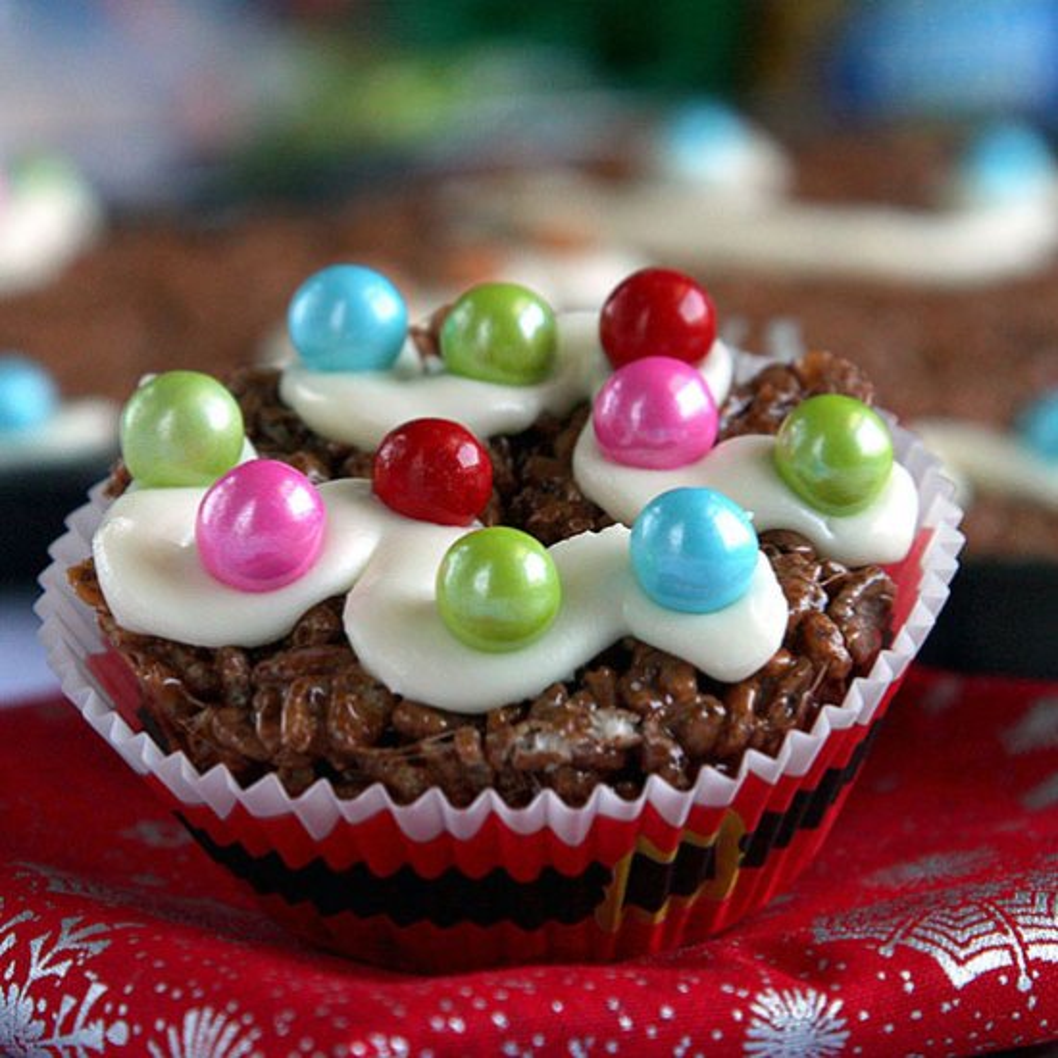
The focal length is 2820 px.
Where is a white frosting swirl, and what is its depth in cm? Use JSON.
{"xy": [404, 601], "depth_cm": 21.5}
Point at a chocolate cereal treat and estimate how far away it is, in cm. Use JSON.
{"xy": [508, 612], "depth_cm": 20.8}
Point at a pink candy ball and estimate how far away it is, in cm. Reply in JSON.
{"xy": [260, 526], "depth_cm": 21.4}
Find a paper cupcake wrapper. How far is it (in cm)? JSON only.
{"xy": [499, 845], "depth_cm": 21.4}
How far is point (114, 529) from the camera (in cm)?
22.4
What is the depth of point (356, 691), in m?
0.212
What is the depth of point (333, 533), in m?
0.221
